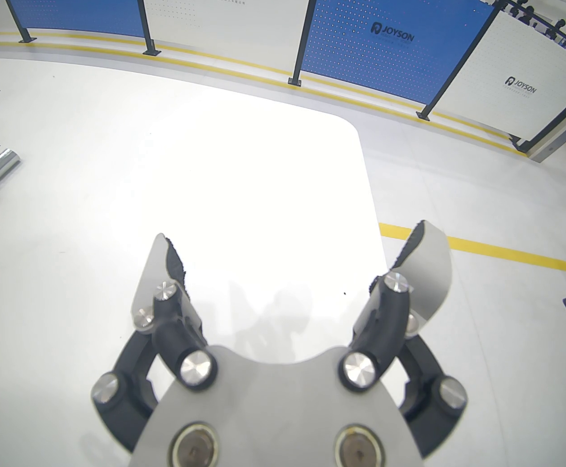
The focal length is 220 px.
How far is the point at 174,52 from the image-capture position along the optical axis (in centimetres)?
201.5

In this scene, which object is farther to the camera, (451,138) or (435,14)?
(451,138)

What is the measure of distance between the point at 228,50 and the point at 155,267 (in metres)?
2.631

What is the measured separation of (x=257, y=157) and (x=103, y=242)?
211mm

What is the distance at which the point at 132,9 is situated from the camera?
1.655m

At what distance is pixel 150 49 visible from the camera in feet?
6.380

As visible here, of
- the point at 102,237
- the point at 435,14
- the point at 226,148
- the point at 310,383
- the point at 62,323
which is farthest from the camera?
the point at 435,14

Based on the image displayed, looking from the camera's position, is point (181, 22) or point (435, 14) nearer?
point (435, 14)

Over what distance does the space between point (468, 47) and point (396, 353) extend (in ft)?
8.467

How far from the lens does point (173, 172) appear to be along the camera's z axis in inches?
10.45

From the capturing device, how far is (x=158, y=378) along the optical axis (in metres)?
0.155

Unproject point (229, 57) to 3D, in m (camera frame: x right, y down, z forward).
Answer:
(-0.532, -1.760, 2.005)

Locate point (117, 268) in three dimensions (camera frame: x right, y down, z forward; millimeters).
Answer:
(-153, 33, 193)

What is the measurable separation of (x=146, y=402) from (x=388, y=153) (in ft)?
6.584

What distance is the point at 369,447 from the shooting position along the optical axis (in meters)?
0.047

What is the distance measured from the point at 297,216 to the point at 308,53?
2.289m

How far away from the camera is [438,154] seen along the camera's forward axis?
1.849m

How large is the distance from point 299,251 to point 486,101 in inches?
109.56

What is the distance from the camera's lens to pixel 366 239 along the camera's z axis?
25.5 centimetres

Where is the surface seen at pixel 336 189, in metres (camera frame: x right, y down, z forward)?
(0.073, -0.061, 0.293)

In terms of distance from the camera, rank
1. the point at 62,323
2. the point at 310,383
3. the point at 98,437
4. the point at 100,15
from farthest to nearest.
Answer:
the point at 100,15, the point at 62,323, the point at 98,437, the point at 310,383

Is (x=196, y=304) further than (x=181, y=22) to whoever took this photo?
No

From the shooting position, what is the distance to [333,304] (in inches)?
8.19
